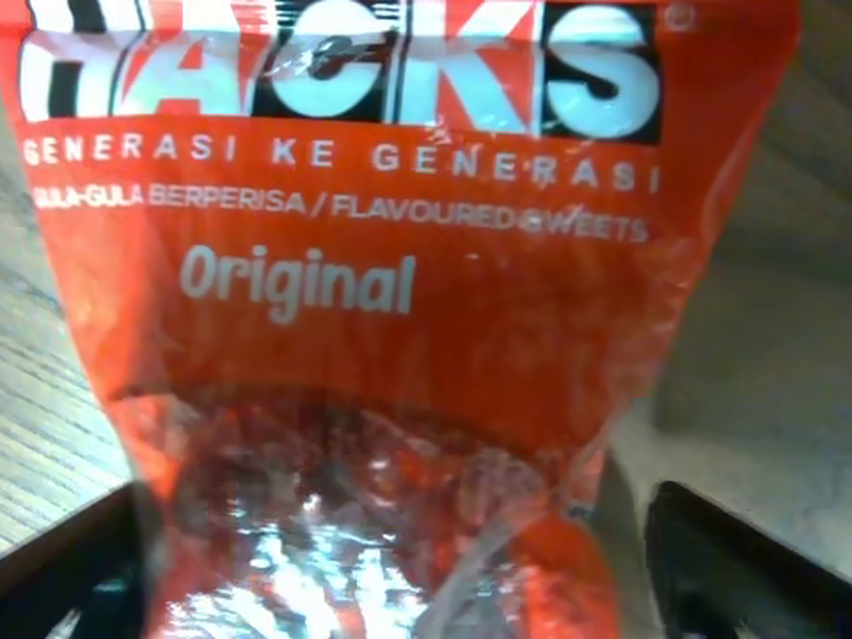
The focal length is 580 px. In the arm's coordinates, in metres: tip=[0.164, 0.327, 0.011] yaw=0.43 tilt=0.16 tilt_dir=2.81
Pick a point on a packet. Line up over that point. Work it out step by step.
Packet: at (384, 197)
Where the gripper would land: (400, 528)
Gap right in the picture ≈ -0.002 m
Gap up in the picture ≈ 0.054 m
Picture right, in the arm's axes = (cos(yaw), sin(yaw)) = (cos(0.43), sin(0.43)) = (0.909, 0.417)
Picture up, in the arm's axes = (-sin(yaw), cos(yaw)) = (-0.417, 0.909)
Move = gap right × picture right + gap up × picture up = -0.002 × (0.909, 0.417) + 0.054 × (-0.417, 0.909) = (-0.024, 0.048) m
Goal = tip + move = (0.164, 0.327) + (-0.024, 0.048) = (0.140, 0.375) m
Distance to move = √((-0.024)² + 0.048²) = 0.054 m
Lined up already (within 0.02 m)? 0.054 ≥ 0.02, so no
